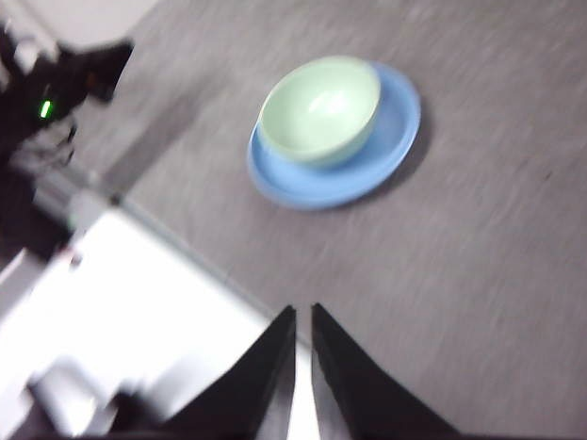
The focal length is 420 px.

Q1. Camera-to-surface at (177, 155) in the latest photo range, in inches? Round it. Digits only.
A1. 23

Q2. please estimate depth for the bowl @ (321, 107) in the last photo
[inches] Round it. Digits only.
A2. 20

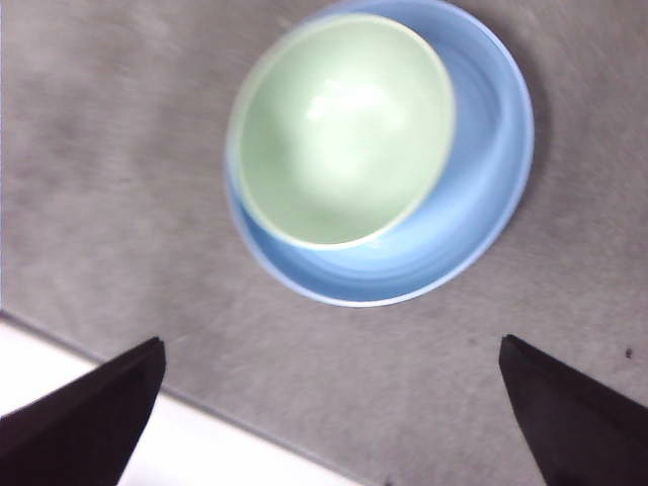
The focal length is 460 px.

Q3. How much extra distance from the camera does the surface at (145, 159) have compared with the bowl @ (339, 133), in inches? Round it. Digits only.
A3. 3

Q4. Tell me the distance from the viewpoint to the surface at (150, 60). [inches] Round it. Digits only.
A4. 16

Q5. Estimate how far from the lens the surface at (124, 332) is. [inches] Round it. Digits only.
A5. 15

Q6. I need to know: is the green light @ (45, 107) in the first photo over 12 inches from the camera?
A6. yes

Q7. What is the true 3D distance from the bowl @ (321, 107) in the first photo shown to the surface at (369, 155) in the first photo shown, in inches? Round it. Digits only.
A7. 4

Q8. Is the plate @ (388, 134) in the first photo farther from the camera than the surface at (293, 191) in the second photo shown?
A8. yes

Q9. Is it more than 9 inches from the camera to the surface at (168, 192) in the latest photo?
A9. yes

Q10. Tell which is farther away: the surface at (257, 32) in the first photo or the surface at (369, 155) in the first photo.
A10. surface at (257, 32) in the first photo

